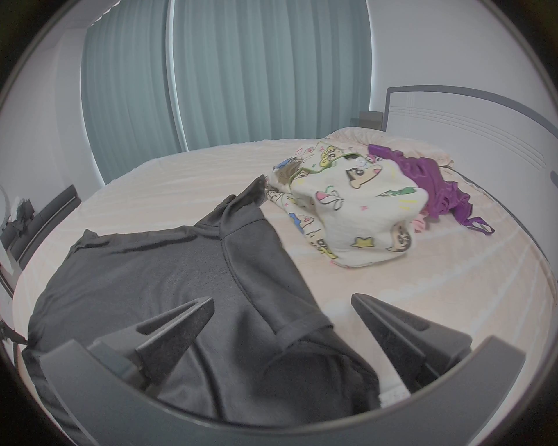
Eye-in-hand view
Query: please estimate depth for the surface at (239, 268)
Report lengths in centimeters. Tell me briefly.
Result: Roughly 15.1 cm from the viewpoint.
Query: What is the distance between the surface at (267, 289) and the surface at (343, 123), measured point to point? Report lengths in centimeters. Tell me briefly.
Result: ~165.5 cm
Query: What's the z-distance of the surface at (357, 208) from the camera? Report lengths in centimeters. Tell me briefly.
Result: Maybe 13.0 cm.
Query: Determine whether the surface at (334, 150) is positioned at a distance of less than 30 cm from the camera. (yes/no)
Result: yes
